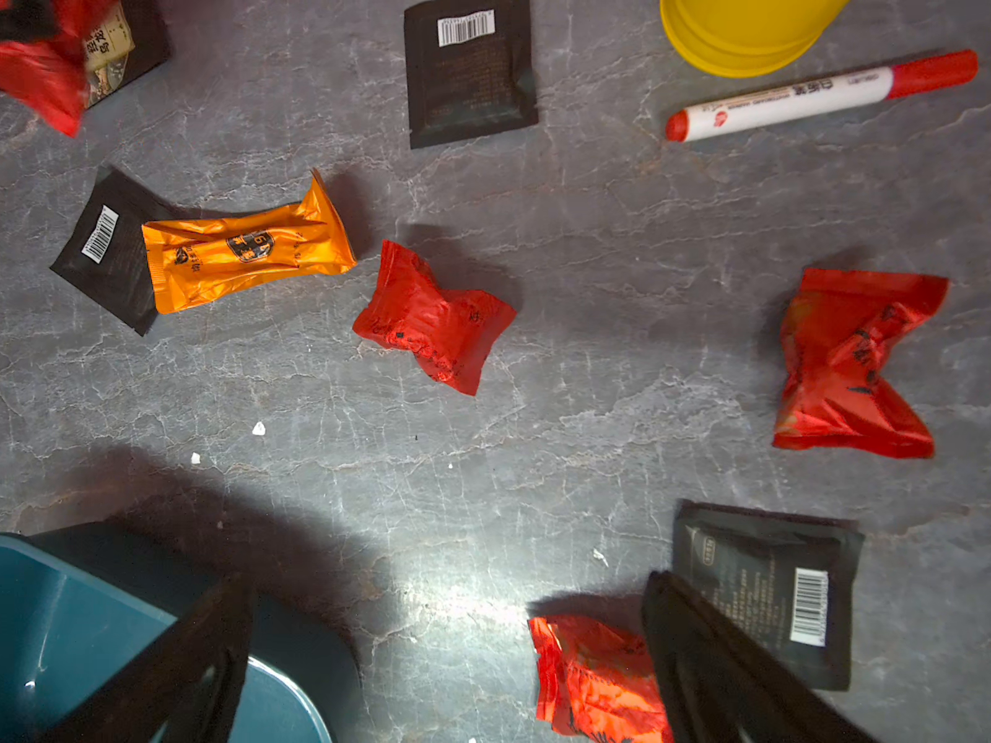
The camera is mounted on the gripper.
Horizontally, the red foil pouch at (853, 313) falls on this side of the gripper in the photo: right
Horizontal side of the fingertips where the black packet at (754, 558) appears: right
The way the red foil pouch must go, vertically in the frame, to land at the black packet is down.
